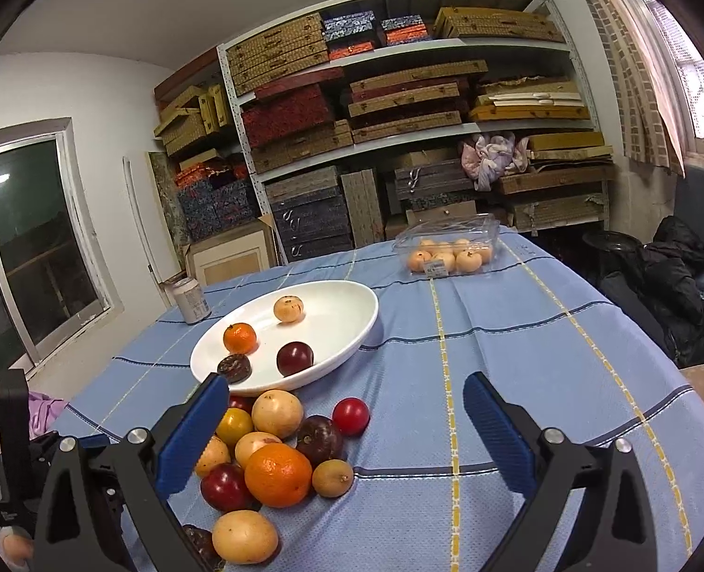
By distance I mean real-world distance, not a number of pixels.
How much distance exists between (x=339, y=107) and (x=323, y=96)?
196 mm

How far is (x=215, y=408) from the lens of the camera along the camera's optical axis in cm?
9.2

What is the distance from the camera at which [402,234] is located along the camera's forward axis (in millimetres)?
497

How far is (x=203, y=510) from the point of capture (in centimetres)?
15.4

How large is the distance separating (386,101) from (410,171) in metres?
0.363

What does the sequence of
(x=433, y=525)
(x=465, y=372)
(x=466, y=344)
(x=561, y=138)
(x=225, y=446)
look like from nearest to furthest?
1. (x=433, y=525)
2. (x=225, y=446)
3. (x=465, y=372)
4. (x=466, y=344)
5. (x=561, y=138)

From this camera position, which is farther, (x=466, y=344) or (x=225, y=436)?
(x=466, y=344)

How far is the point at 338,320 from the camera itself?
15.34 inches

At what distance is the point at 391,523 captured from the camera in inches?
5.25

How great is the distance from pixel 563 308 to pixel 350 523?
0.313m

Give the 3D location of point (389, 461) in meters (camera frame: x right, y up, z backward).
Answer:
(0.028, -0.128, -0.181)

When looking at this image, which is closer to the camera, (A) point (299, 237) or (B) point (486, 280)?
(B) point (486, 280)

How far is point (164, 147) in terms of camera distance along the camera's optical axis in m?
1.454

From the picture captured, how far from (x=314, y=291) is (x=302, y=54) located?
52.20 inches

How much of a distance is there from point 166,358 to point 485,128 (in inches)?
58.49

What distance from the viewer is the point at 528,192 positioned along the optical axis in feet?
3.683

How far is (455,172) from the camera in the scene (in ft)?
4.069

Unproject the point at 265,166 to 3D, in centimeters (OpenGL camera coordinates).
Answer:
(-44.6, 62.6, -135.5)

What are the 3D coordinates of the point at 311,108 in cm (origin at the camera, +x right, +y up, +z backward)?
(-18.0, 81.8, -112.8)

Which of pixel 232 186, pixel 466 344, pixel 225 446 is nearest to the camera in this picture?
pixel 225 446

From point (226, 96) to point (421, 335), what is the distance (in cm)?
172.3

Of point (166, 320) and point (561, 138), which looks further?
point (561, 138)

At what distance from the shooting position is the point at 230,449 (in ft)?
0.684
